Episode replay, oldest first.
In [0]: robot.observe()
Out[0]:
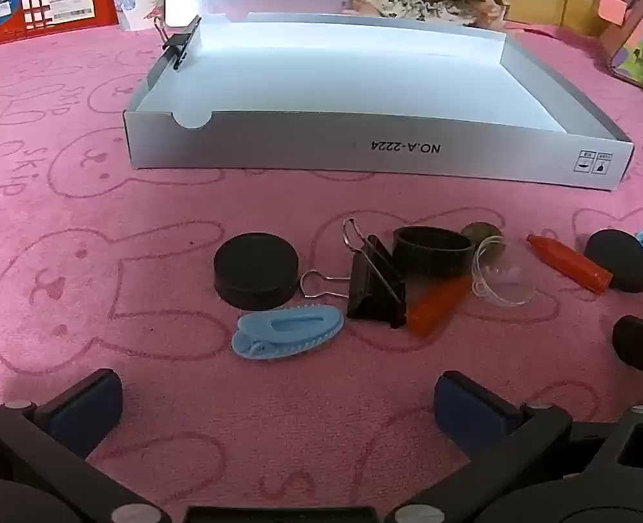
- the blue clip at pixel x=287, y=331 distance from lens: 6.5 in
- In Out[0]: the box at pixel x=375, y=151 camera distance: 9.8 in
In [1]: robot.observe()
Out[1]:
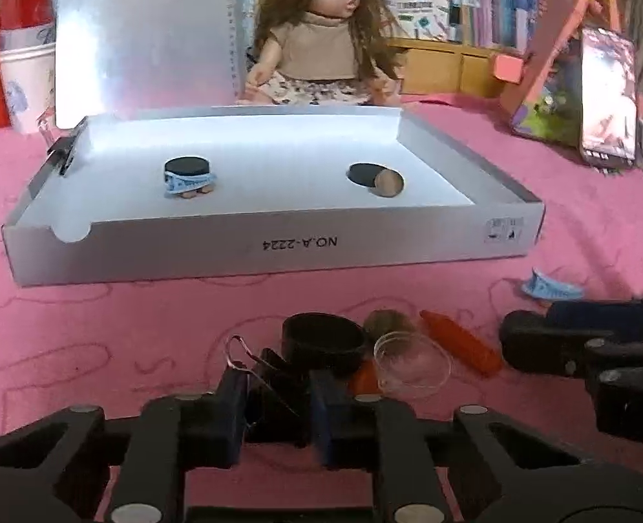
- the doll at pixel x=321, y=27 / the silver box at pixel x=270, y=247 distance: 15.8 in
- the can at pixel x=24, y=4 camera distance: 15.1 in
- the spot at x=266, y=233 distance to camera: 9.1 in
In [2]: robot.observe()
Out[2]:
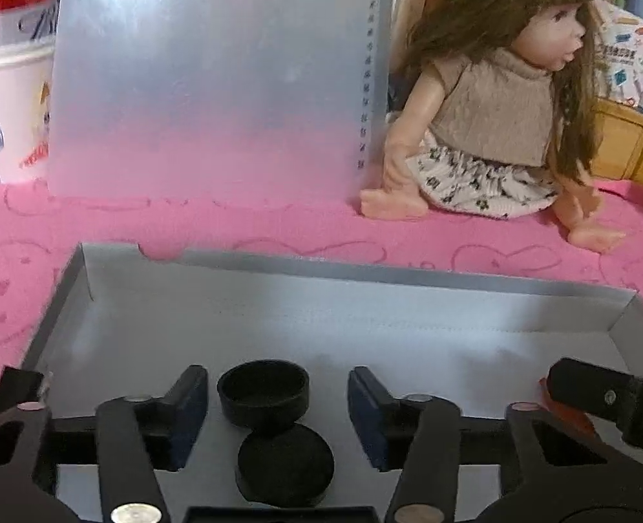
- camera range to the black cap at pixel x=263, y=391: 6.8 in
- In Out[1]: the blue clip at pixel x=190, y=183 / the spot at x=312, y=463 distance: 8.5 in
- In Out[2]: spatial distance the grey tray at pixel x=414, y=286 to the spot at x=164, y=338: 4.5 in
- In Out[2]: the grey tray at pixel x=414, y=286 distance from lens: 8.8 in
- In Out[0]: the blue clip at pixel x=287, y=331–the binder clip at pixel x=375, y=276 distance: 1.6 in
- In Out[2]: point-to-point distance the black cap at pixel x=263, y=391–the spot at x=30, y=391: 3.3 in
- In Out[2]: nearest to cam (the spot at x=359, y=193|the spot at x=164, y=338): The spot at x=164, y=338
